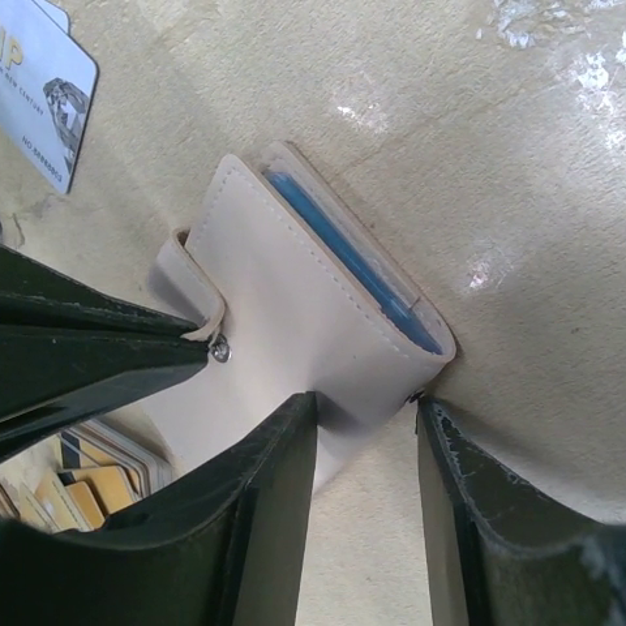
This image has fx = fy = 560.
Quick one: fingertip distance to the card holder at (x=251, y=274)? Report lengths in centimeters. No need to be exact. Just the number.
5
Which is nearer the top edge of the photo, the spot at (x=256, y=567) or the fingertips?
the fingertips
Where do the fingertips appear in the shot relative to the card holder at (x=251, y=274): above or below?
below
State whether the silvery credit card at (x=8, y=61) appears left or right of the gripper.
left
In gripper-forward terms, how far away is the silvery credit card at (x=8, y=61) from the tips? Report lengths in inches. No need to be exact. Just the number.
5
